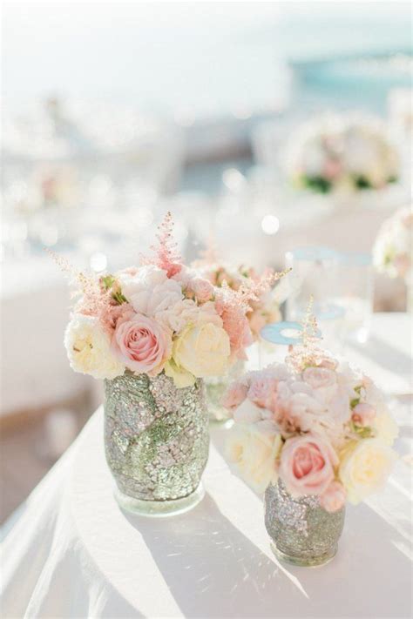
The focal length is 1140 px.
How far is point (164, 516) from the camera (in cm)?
117.1
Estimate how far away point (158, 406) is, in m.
1.117
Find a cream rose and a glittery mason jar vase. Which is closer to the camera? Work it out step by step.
Cream rose: at (254, 453), depth ≈ 98.9 cm
Glittery mason jar vase: at (156, 443), depth ≈ 112.7 cm
Comparison: 98.9 < 112.7
Closer: cream rose
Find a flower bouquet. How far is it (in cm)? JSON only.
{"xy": [154, 370], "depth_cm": 107.9}
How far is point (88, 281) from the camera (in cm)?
108.7
